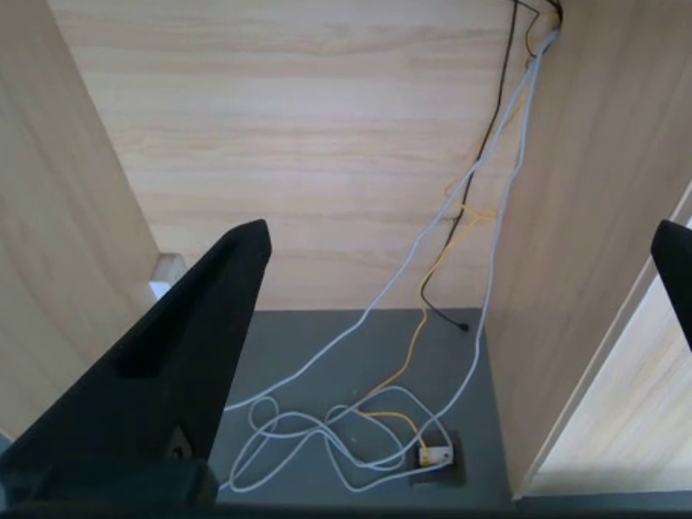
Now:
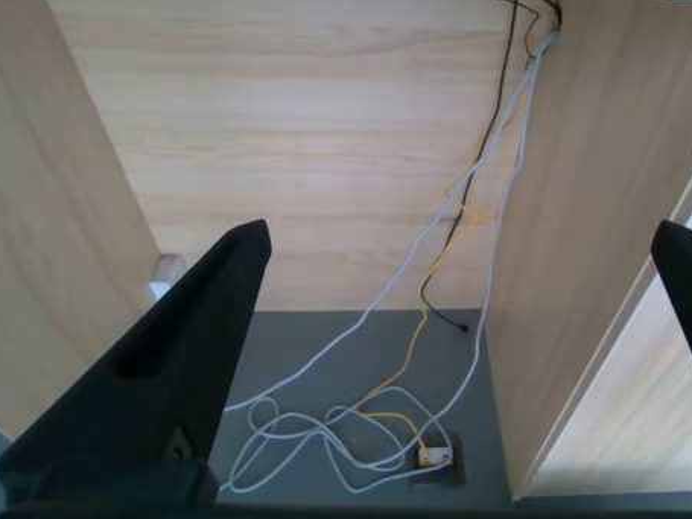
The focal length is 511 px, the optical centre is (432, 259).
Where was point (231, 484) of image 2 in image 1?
[232, 484]
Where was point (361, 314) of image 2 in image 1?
[361, 313]
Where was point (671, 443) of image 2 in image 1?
[671, 443]
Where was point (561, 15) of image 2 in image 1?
[562, 14]
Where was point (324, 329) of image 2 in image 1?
[324, 328]
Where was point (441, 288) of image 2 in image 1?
[441, 287]
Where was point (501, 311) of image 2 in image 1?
[501, 310]
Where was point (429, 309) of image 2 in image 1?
[429, 308]
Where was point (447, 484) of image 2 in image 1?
[448, 484]
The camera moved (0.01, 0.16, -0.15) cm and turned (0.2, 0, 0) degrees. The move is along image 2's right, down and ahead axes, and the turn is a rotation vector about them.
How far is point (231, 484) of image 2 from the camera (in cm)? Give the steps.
Match in image 1: (232, 484)
Lens distortion: small
With the camera's turn undone = (232, 484) rotated by (-0.2, 0, 0) degrees = (232, 486)
Parallax in y = 486 - 484 = 2 px, too small to triangulate
Depth ≈ 94.4 cm
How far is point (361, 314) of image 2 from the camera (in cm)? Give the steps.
Match in image 1: (361, 313)
Lens distortion: small
With the camera's turn undone = (361, 313) rotated by (-0.2, 0, 0) degrees = (361, 315)
Parallax in y = 315 - 314 = 1 px, too small to triangulate
Depth ≈ 116.8 cm
